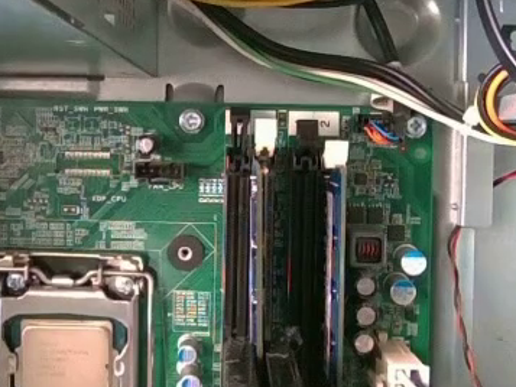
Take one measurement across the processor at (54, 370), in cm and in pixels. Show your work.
Actual size ≈ 3.2 cm
Opposite edges: (16, 370), (113, 370)
Size in the image = 113 - 16 = 97 px
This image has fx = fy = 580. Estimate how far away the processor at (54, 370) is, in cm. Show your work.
Distance = focal length * actual size / size in the image = 580 * 3.2 / 97 = 19.1 cm
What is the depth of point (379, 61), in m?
0.20
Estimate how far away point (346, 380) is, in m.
0.18
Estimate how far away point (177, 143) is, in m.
0.19
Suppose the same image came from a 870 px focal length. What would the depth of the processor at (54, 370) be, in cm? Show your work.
Distance = focal length * actual size / size in the image = 870 * 3.2 / 97 = 28.7 cm
